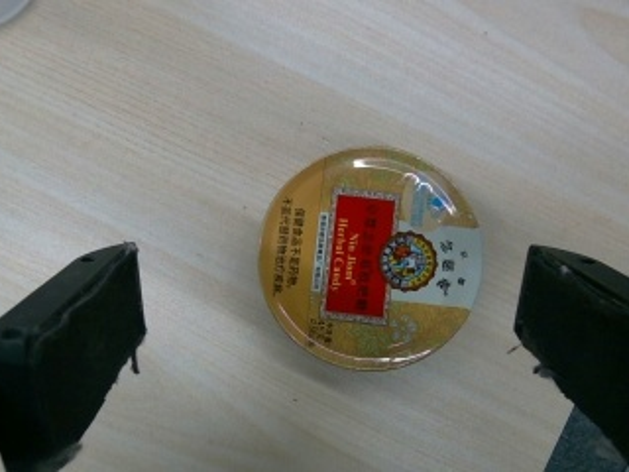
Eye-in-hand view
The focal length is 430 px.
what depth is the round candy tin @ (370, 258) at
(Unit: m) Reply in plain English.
Measured from the camera, the round candy tin @ (370, 258) is 0.127 meters away.
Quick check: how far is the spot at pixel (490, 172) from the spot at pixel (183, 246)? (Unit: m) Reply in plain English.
Straight-line distance, the spot at pixel (490, 172) to the spot at pixel (183, 246): 0.114 meters.
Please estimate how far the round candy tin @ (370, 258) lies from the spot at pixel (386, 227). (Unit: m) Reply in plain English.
Measured point to point, the round candy tin @ (370, 258) and the spot at pixel (386, 227) are 0.010 meters apart.
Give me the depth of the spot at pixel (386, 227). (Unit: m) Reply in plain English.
The range from the camera to the spot at pixel (386, 227) is 0.127 meters.
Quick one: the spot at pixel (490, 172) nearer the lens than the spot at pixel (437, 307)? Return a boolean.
false
